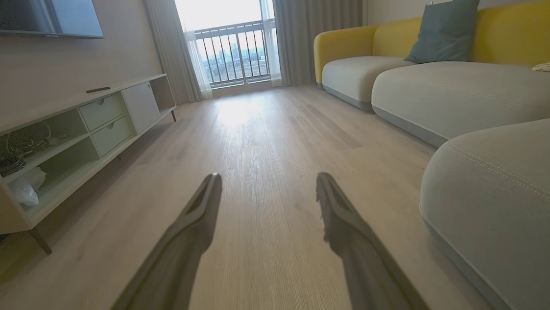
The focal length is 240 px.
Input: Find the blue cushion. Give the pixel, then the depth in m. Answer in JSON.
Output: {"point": [446, 28], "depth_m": 1.50}
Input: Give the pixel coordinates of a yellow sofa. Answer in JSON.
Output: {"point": [346, 42]}
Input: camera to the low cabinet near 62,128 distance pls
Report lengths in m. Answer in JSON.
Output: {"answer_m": 1.17}
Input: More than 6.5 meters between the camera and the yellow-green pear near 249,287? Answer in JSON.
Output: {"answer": null}
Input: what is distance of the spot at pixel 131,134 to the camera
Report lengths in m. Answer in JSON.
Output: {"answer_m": 1.63}
